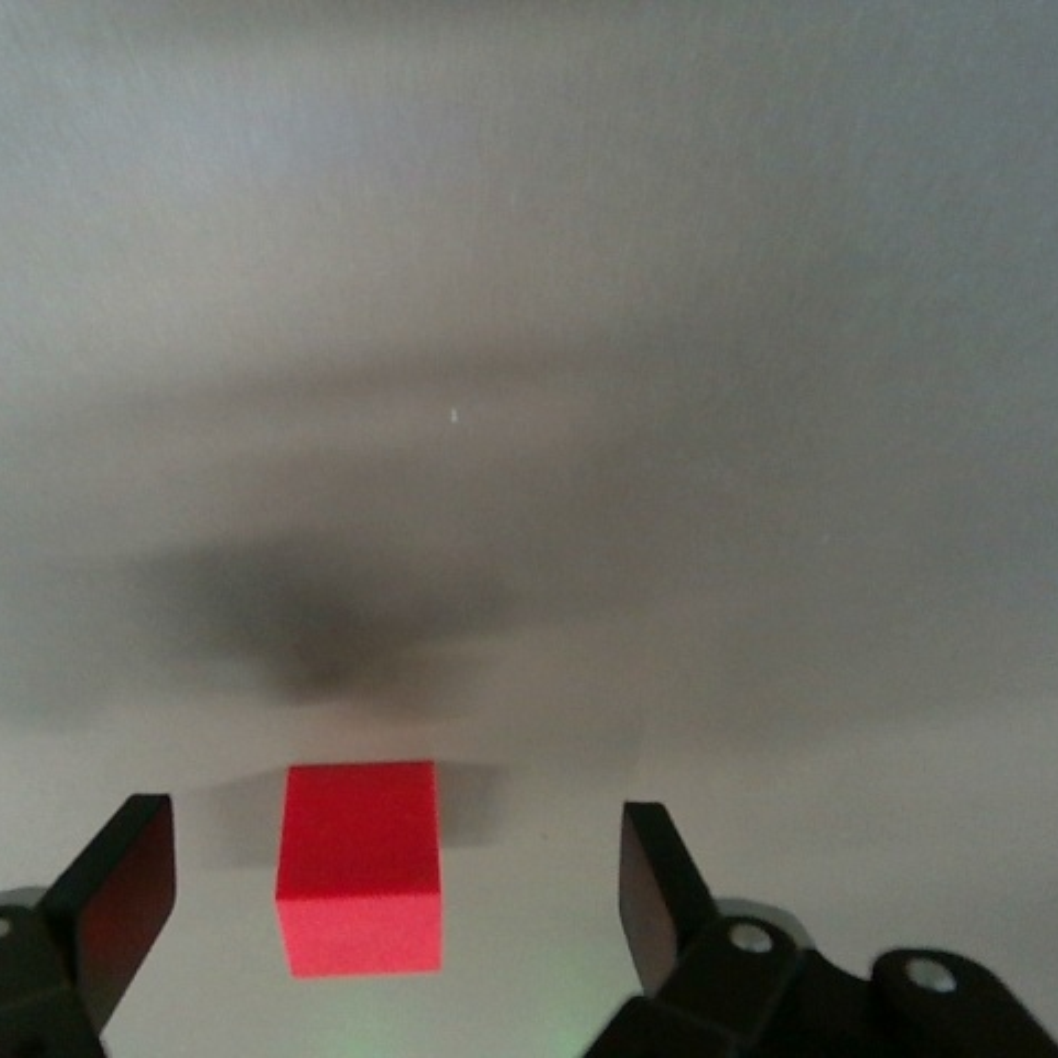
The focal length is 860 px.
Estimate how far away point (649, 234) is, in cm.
12.5
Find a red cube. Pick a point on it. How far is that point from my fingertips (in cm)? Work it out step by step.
Where the fingertips would meet: at (396, 861), depth ≈ 16.4 cm
Red cube: at (360, 867), depth ≈ 18.2 cm
Forward = object depth - fingertip depth = 18.2 - 16.4 = 1.8 cm
Right of the fingertips ≈ -0.9 cm
Down from the fingertips ≈ 0.8 cm
Straight-line distance = √(forward² + right² + down²) = √(1.8² + (-0.9)² + 0.8²) = 2.2 cm
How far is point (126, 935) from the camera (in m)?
0.13
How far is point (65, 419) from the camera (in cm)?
13.9
